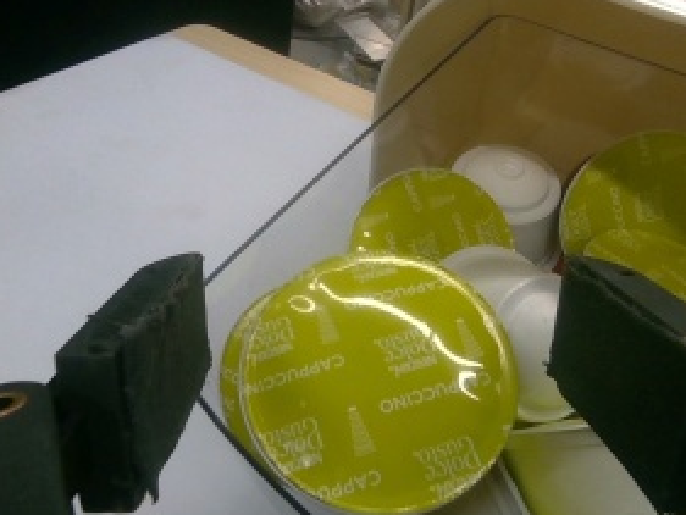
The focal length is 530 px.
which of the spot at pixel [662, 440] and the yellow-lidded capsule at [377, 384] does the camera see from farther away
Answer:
the yellow-lidded capsule at [377, 384]
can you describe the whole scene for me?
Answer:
two dark gripper fingers reach in from the left and right edges, over a clear-sided container of coffee pods with shiny yellow-green lids. some white pods sit among them, and there's a pale tabletop on the left with a beige, rounded-edge surface behind the pods.
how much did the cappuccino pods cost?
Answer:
i can't tell the price from this photo.
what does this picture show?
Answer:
it shows a gripper's dark fingers near a bunch of dolce gusto cappuccino pods with yellow-green lids in a clear container.
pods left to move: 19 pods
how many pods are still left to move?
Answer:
there are 19 pods left to move.
